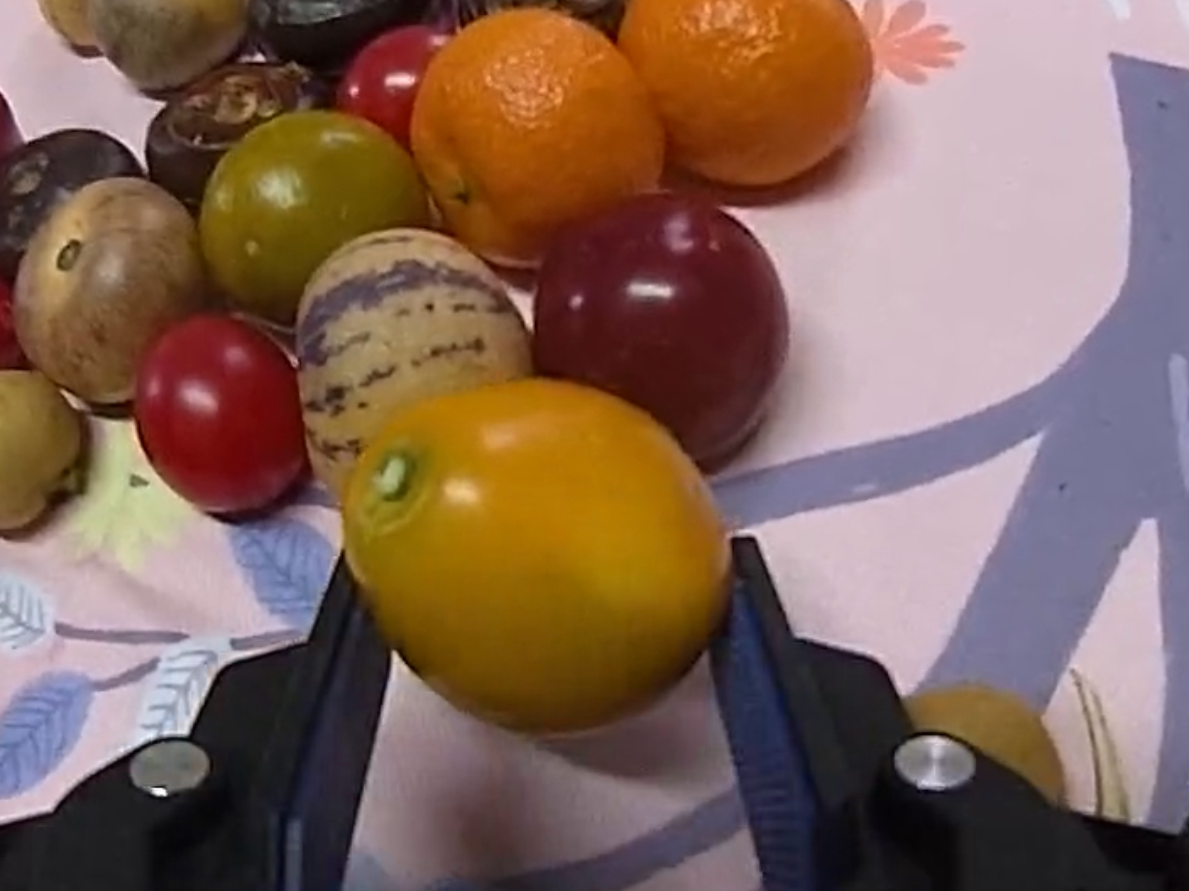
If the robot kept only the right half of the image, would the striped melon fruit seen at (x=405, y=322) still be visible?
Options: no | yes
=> no
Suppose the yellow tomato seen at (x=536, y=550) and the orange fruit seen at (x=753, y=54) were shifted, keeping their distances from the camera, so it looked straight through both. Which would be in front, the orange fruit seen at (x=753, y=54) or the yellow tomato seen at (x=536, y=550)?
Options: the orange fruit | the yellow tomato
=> the yellow tomato
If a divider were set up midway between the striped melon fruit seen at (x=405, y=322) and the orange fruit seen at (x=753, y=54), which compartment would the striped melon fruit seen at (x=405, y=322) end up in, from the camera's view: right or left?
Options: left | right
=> left
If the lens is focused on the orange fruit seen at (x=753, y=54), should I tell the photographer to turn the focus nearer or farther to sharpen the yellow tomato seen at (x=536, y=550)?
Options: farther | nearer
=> nearer
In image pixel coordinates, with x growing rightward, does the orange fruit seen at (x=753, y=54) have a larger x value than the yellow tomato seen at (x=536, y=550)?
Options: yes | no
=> yes
